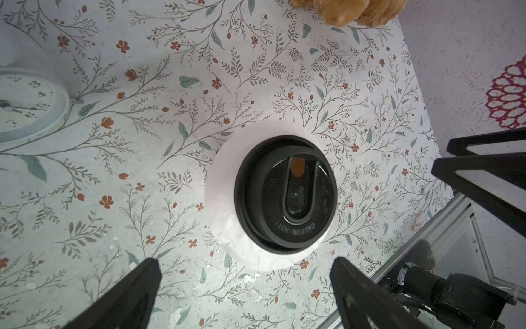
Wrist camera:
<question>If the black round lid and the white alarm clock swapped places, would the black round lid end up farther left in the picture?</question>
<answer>Yes.</answer>
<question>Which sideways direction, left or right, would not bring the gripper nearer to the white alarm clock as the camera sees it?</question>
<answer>Right.</answer>
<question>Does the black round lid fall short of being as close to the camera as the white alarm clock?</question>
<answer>No.</answer>
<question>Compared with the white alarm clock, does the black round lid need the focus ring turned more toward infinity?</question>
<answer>No.</answer>
